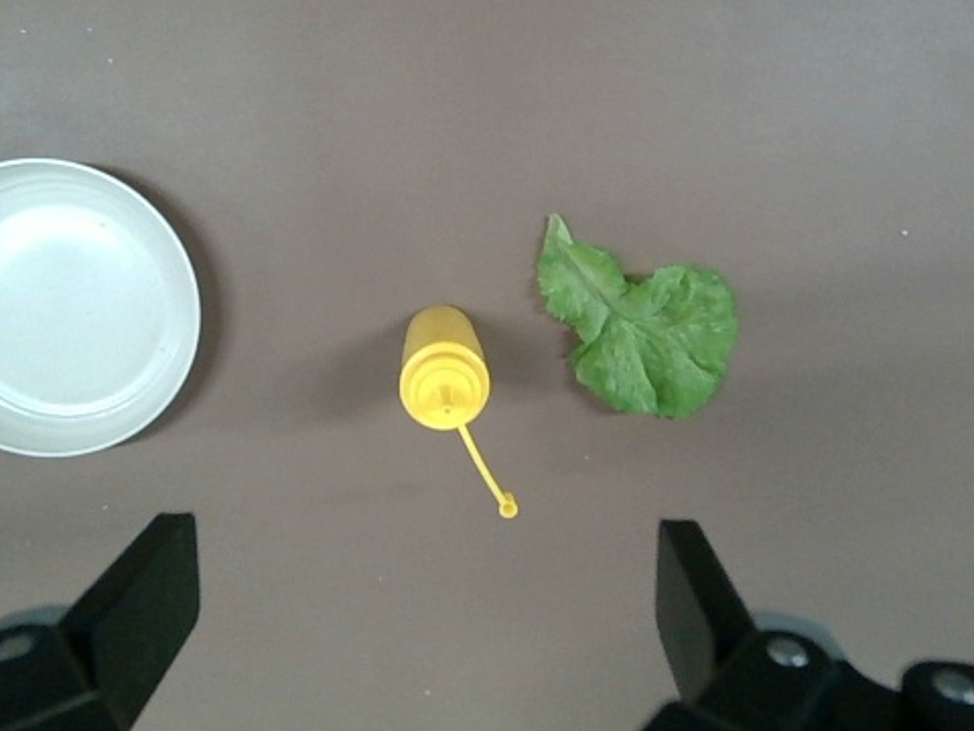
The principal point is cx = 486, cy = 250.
Q: Report the vector from the camera to the yellow squeeze bottle as three numbers in mm, with axes x right, y down, z forward.
A: (-22, 61, 405)
Q: Report x, y, z in mm for the leaf, relative to the camera, with axes x right, y down, z forward.
A: (121, 58, 552)
